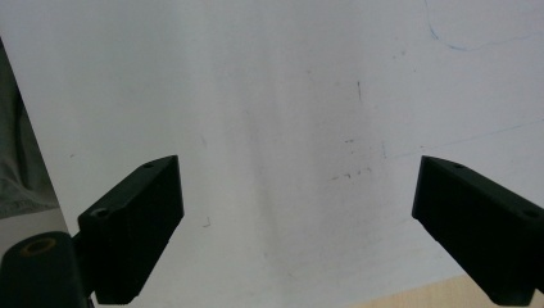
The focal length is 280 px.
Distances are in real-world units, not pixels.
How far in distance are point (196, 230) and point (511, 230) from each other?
19.4 cm

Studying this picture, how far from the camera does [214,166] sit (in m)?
0.21

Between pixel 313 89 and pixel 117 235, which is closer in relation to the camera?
pixel 117 235

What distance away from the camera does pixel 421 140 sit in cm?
22.5

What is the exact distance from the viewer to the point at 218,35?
0.650 ft

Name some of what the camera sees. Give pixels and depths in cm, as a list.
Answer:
- white sheet (289, 96): 20.9 cm

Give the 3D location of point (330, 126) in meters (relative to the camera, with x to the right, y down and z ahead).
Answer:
(0.045, -0.021, 0.216)

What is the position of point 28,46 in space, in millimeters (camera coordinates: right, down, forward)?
(-164, -72, 187)

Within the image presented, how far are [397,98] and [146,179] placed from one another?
0.653 feet

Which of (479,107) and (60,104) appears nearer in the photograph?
(60,104)

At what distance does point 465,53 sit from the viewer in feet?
0.72

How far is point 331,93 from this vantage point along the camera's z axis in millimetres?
212

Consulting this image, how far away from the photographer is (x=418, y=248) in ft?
0.78

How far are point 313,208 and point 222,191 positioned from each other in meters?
0.07

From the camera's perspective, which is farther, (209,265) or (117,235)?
(209,265)

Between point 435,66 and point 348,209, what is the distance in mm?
133

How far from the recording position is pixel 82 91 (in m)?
0.19

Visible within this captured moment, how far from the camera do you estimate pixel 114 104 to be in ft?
0.65
